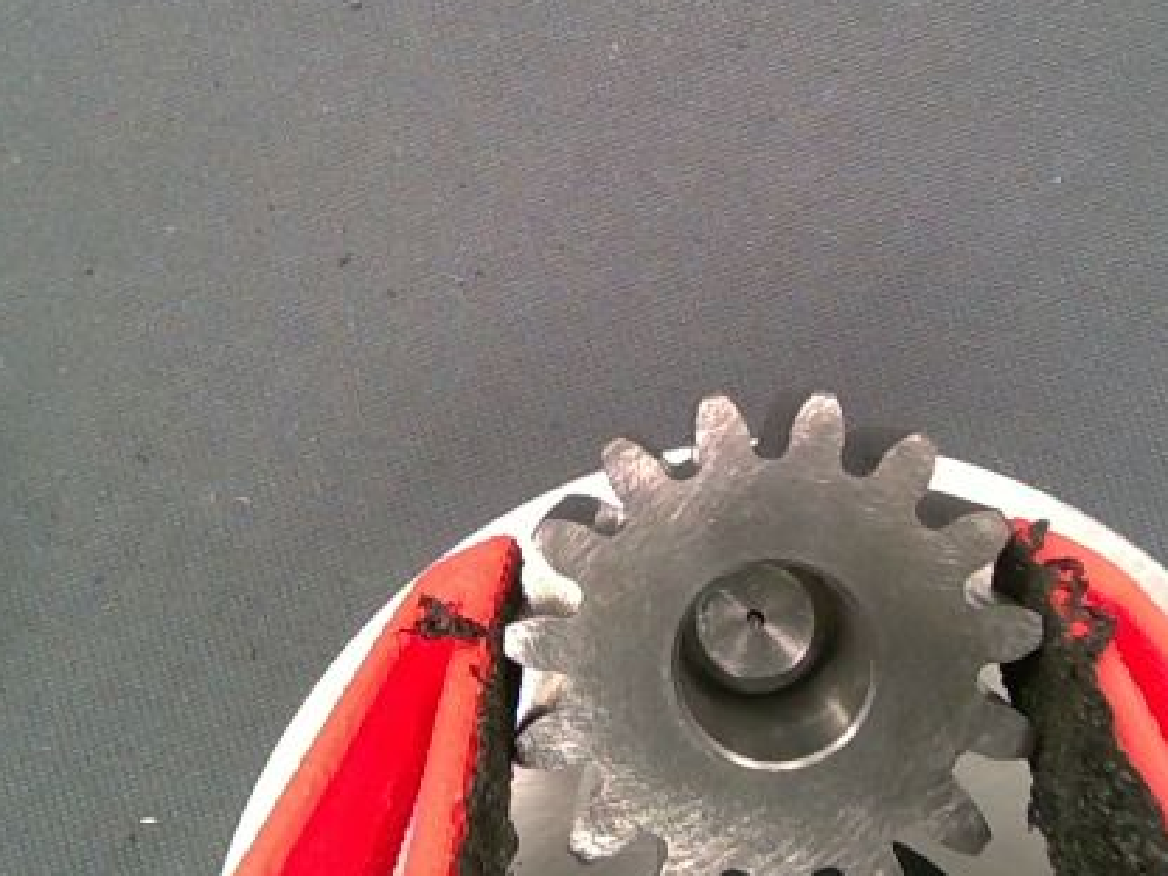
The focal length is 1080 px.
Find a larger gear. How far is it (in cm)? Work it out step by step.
Location: (765, 700)
Edge pixels: (532, 617), (1011, 711)
Apparent size = sqrt((1011 - 532)^2 + (711 - 617)^2) = 488 px
Physical size: about 3.6 cm
Depth = focal length * physical size / apparent size = 1080 * 3.6 / 488 = 8.0 cm
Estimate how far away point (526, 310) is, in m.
0.135
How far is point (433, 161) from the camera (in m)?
0.136
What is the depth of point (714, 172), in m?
0.137
